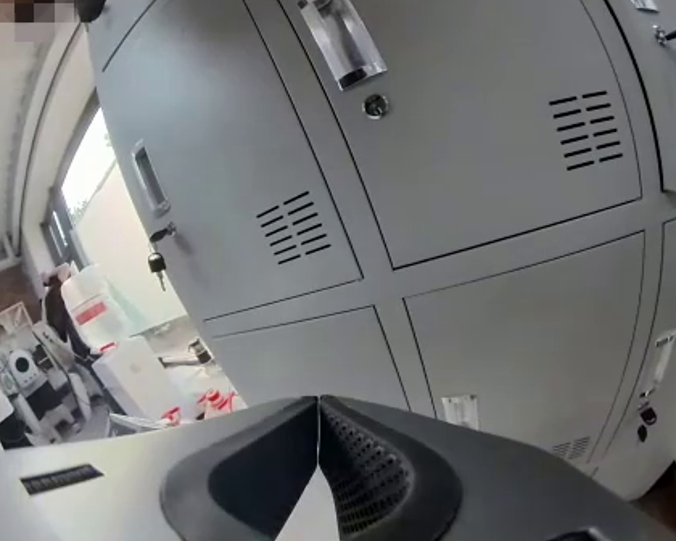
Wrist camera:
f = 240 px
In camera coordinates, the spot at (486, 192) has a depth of 0.184 m.
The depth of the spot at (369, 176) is 0.206 m.
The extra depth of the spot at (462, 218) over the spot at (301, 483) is 0.113 m.
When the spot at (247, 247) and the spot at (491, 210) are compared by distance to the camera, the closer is the spot at (491, 210).
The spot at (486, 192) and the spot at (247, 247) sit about 0.248 m from each other.
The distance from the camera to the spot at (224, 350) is 0.350 m.
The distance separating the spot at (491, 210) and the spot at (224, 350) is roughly 0.393 m.
